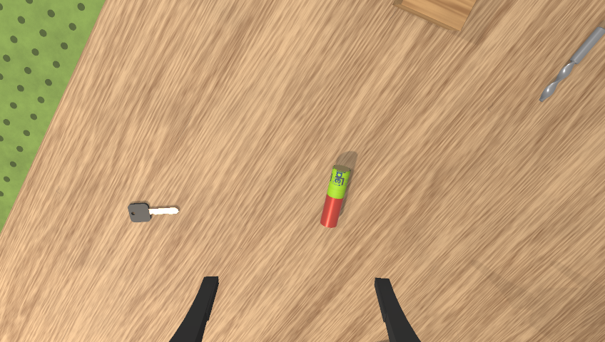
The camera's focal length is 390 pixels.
- If the gripper moves 10 cm in the direction it points, is it still short of the battery at pixel (x=334, y=196), or not?
- yes
- to point at the drill bit at pixel (x=573, y=61) how must the gripper move in left right and up down
- right by 25.5 cm, up by 4.8 cm
- How far does the key at pixel (x=147, y=211) sit from the gripper fingertips?
- ~30.9 cm
- What's the left-right and up-down distance between where the gripper is pointing and point (x=490, y=293)?
- right by 22.9 cm, down by 22.3 cm
- How far in front of the end effector tip, along its axis, is the drill bit at pixel (x=573, y=61)?
- ~24.6 cm
- Tell me the sideways offset of the battery at pixel (x=334, y=196) relative to the end effector.
- right by 3.6 cm
- For point (x=22, y=271), what's the left/right correction for the gripper?
- left by 31.7 cm
